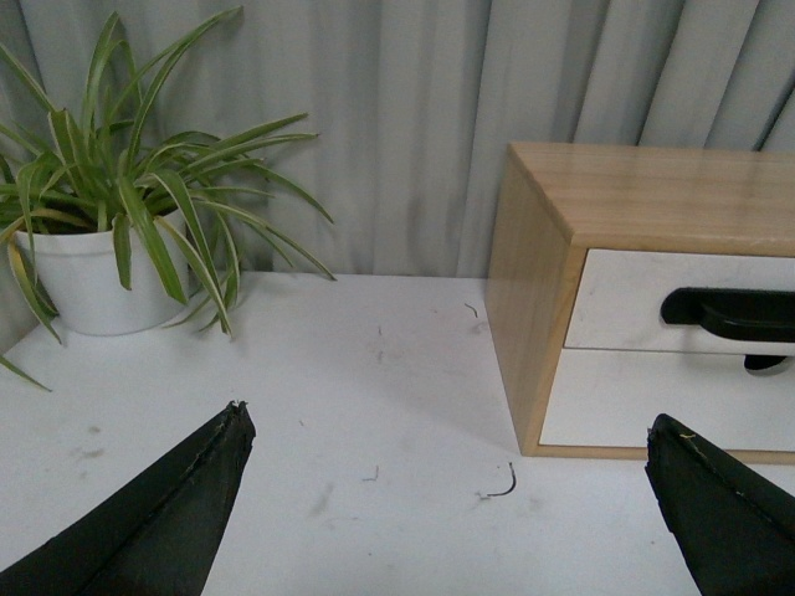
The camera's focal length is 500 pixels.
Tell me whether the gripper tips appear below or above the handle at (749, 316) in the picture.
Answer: Below
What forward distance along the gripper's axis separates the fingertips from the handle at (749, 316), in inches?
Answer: 7.9 in
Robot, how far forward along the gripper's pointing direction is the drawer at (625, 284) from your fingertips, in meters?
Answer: 0.221 m
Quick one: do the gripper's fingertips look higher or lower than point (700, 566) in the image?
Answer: Higher
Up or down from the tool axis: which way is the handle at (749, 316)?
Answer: Down
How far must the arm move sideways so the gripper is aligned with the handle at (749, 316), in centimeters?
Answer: Right: 22.5 cm
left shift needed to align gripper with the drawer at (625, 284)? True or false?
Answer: False
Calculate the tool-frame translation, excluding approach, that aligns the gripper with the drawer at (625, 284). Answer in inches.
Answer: Right: 5.8 in / down: 3.4 in
